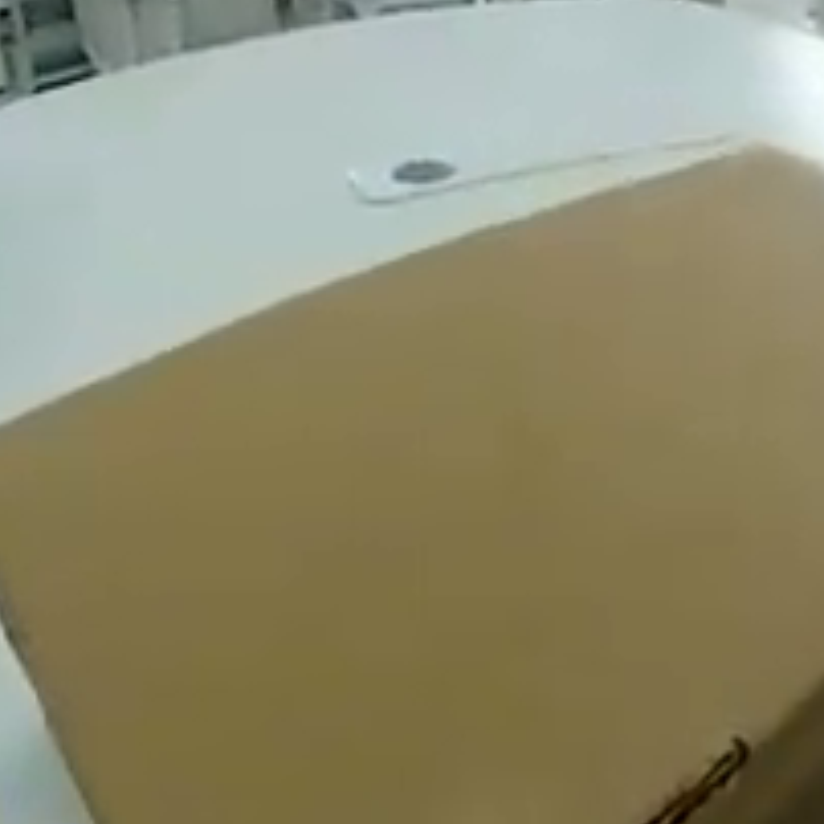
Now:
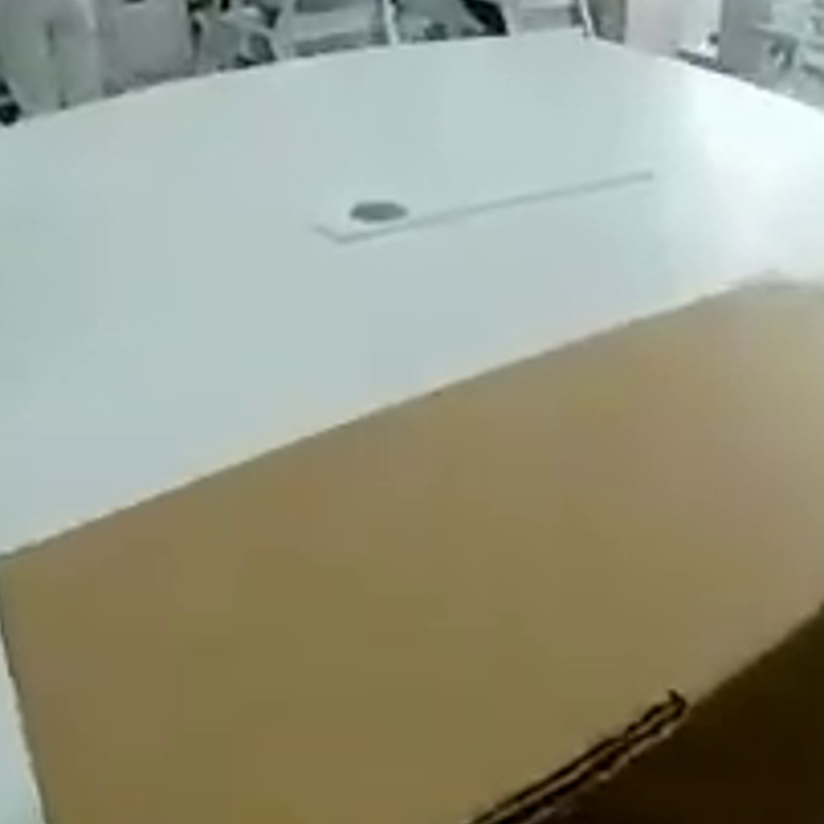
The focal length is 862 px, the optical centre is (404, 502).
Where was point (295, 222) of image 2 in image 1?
[333, 184]
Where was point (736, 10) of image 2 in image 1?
out of view
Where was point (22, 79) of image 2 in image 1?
[101, 48]
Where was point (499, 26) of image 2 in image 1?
out of view
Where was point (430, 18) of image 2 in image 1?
out of view
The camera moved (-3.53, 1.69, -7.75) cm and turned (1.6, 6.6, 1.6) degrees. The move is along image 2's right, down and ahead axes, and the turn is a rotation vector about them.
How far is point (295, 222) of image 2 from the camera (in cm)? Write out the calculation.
Same point in image 1: (333, 184)
Lens distortion: too large to triangulate
Estimated depth ≈ 59.4 cm
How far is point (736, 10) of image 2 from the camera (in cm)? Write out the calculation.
Same point in image 1: out of view, so can't triangulate
Estimated depth ≈ 369.4 cm
